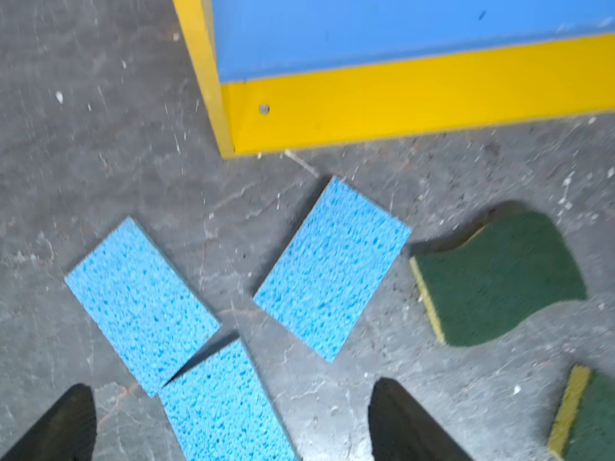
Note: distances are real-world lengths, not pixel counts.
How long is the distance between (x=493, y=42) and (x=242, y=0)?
0.143 m

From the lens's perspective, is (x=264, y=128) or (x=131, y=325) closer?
(x=131, y=325)

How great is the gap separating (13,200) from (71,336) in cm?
13.3

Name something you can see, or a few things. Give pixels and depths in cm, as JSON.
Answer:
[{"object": "thin light-blue rectangular sponges", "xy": [234, 445], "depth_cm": 30.0}]

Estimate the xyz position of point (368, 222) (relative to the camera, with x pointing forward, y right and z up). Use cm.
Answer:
(33.4, 4.7, 0.8)

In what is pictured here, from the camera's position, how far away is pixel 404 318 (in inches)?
13.51

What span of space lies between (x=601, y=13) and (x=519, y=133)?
150 mm

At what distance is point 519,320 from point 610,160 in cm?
16.7

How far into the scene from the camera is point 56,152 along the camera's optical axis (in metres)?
0.324

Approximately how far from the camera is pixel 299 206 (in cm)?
34.5

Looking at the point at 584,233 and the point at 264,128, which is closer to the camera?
the point at 264,128

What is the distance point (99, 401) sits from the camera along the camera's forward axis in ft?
0.994

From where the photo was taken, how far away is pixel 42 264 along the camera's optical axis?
0.310 m

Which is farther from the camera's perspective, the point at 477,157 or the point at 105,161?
the point at 477,157

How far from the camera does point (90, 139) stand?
0.330 m

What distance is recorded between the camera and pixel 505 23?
8.97 inches

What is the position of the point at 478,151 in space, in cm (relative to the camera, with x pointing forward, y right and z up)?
(37.2, 14.6, 6.8)

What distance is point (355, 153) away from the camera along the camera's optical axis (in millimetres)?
358
